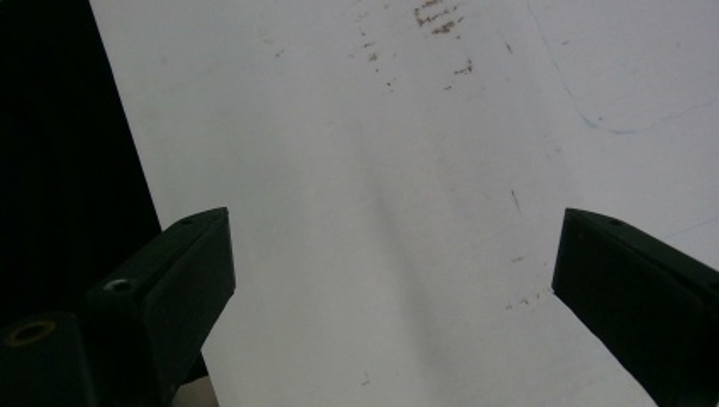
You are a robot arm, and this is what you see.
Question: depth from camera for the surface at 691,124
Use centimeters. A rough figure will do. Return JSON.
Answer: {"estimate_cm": 24}

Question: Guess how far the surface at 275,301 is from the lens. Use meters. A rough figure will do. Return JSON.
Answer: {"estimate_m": 0.25}

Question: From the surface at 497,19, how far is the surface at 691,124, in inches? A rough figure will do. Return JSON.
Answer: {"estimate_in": 6}

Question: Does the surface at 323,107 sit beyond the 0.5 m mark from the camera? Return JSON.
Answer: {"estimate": false}

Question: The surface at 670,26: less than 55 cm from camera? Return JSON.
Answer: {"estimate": true}

